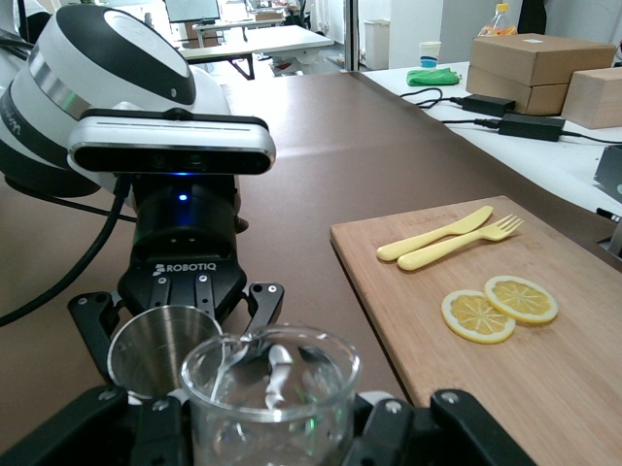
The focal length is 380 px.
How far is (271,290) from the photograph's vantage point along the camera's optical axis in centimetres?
25.5

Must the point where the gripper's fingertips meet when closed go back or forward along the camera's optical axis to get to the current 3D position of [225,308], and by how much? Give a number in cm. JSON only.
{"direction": "forward", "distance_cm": 7.6}

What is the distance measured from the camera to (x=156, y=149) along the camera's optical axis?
0.715 ft

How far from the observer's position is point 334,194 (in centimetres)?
56.2

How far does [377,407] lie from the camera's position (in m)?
0.111

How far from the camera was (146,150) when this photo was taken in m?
0.218

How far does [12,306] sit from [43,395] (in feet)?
0.492

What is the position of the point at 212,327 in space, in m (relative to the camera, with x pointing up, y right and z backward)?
(-0.048, -0.052, -0.195)

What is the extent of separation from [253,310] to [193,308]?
0.225 feet

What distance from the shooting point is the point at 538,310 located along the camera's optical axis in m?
0.312

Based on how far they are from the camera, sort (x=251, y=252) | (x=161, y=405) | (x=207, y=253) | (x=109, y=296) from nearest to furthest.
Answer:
(x=161, y=405) → (x=109, y=296) → (x=207, y=253) → (x=251, y=252)

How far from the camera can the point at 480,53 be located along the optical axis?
37.56 inches

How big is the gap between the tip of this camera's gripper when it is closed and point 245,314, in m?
0.207

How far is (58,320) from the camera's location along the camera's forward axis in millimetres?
373

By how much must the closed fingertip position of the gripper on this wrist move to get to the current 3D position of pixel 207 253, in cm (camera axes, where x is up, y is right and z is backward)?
(4.7, -6.3, -9.7)

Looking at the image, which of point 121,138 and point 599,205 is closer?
point 121,138

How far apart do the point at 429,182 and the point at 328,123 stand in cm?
36.0

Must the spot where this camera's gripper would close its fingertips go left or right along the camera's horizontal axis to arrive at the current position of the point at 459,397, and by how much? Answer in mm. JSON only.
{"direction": "right", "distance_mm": 53}

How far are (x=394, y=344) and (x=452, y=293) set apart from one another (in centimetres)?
7.9

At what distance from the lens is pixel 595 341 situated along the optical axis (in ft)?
0.949

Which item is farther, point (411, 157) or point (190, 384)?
point (411, 157)

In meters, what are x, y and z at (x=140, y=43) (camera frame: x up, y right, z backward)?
(0.155, -0.140, -0.302)

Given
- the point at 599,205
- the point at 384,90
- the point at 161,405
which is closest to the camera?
the point at 161,405

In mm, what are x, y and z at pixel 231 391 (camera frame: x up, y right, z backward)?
(-53, -28, -126)

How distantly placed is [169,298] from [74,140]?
105 mm

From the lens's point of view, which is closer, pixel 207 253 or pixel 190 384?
pixel 190 384

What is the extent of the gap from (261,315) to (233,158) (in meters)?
0.099
